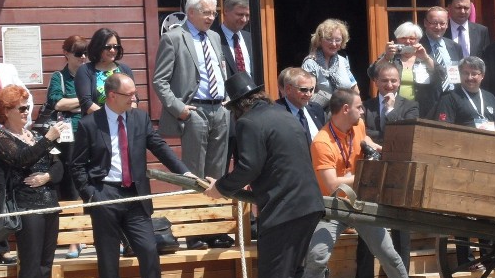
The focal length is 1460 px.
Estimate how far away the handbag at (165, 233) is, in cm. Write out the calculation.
Edges: (161, 216), (169, 254)
Actual span ≈ 28.2 cm
Span in the image = √((169 - 161)² + (254 - 216)²) = 39 px
Depth = focal length · actual span / span in the image = 1460 · 28.2 / 39 = 1055.7 cm
